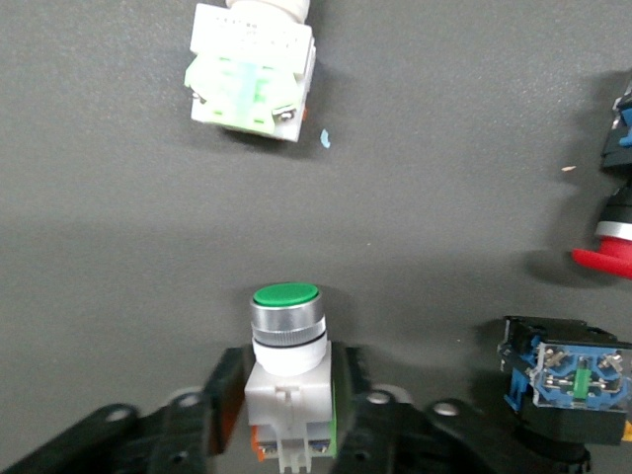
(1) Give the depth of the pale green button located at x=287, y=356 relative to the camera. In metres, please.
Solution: 0.135 meters
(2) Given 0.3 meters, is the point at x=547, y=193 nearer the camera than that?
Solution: yes
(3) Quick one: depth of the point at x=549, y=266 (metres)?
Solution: 0.156 meters
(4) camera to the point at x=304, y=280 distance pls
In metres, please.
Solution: 0.161 meters
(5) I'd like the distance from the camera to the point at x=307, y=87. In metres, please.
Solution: 0.138 meters
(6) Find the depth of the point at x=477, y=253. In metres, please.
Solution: 0.156 meters
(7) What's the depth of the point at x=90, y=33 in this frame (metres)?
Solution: 0.146 meters
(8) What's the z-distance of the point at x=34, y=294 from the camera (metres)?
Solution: 0.166 meters
